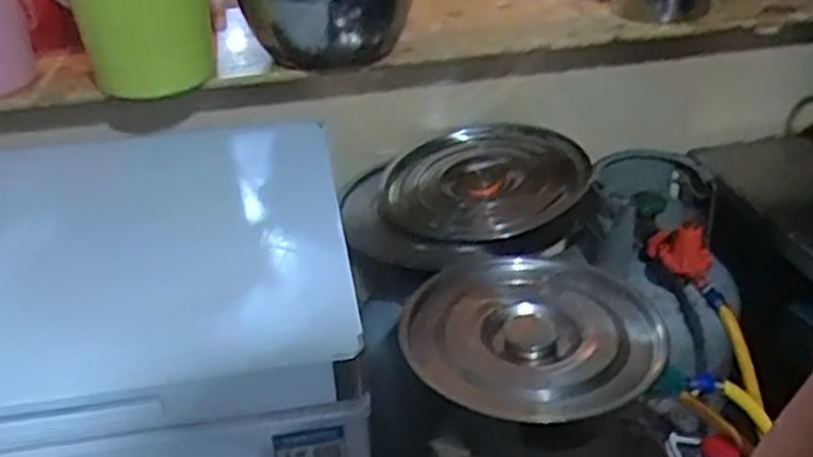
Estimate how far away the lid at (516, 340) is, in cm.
96.5
